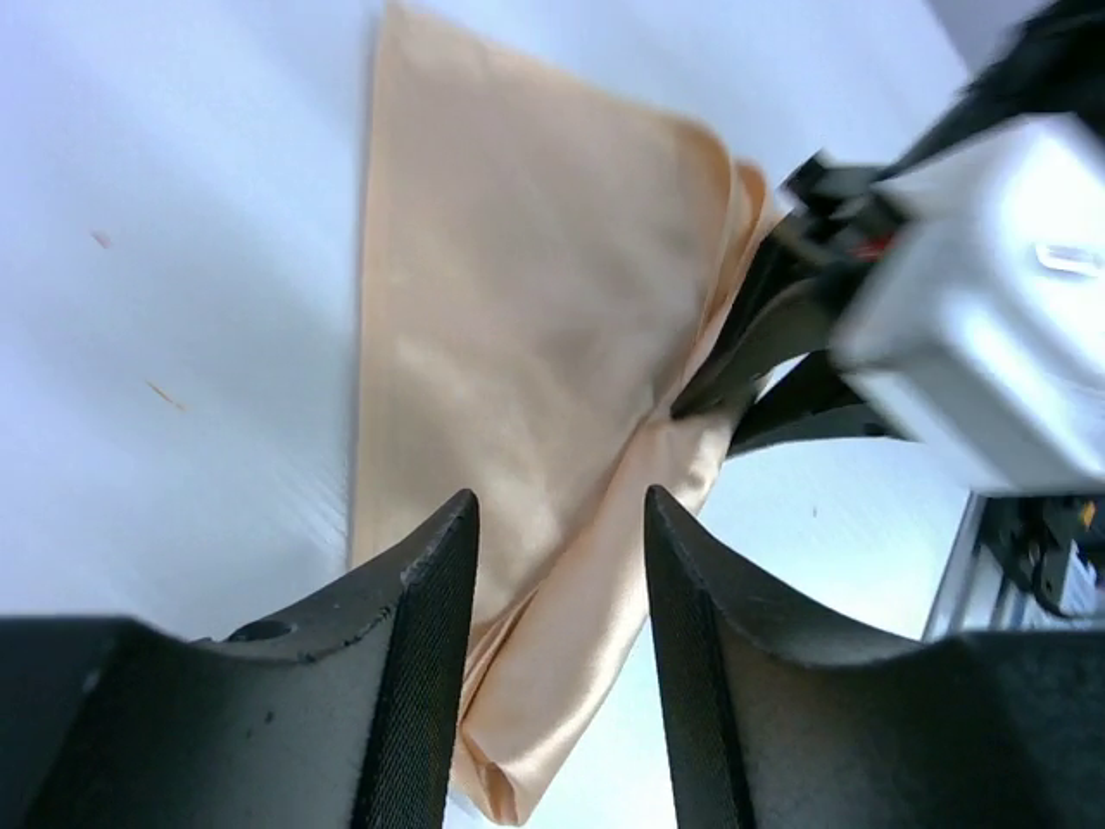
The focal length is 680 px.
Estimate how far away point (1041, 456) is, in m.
0.10
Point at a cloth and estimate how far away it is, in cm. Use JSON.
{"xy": [561, 232], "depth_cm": 26.7}
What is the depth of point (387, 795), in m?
0.08
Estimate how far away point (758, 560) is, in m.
0.29
